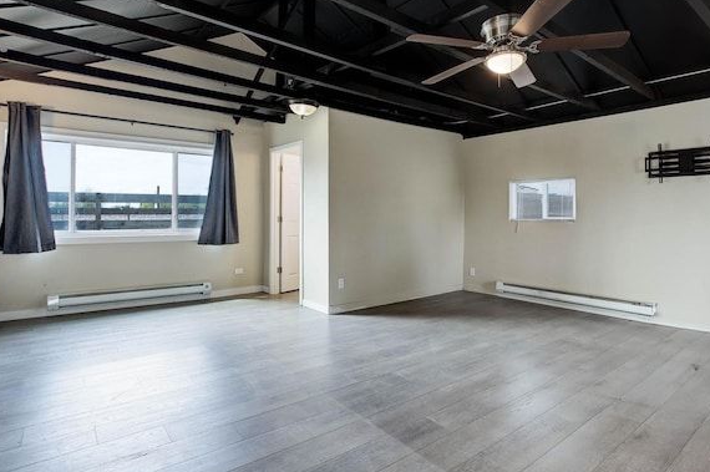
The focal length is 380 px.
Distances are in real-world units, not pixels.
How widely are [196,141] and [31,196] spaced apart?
209 centimetres

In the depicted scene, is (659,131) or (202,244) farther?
(202,244)

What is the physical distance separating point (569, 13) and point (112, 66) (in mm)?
5303

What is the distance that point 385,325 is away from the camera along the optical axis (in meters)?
4.49

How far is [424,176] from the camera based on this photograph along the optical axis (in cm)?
600

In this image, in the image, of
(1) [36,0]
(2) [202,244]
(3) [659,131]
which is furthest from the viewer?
(2) [202,244]

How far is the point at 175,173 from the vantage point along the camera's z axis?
5479 millimetres

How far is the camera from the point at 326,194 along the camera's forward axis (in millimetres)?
4929

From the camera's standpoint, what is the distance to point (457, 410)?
255 cm

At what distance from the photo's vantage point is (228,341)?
3835mm

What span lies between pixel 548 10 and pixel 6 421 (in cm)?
400

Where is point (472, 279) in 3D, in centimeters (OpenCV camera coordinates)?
(199, 74, 654)

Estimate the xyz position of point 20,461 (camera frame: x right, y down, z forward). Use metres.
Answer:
(-1.73, 1.16, 1.95)

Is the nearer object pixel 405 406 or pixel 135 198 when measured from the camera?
pixel 405 406

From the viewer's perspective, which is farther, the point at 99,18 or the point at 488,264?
the point at 488,264

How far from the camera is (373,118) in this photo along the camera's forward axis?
208 inches

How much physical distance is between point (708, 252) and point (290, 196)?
17.7ft

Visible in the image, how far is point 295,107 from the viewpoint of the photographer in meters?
4.47

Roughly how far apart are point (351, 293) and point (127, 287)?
9.90 ft

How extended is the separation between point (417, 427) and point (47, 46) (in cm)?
448

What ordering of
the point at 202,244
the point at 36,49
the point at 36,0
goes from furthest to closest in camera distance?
the point at 202,244, the point at 36,49, the point at 36,0

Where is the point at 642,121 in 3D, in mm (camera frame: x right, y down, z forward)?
(3473, -1390, 4683)

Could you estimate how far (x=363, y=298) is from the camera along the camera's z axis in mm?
5294
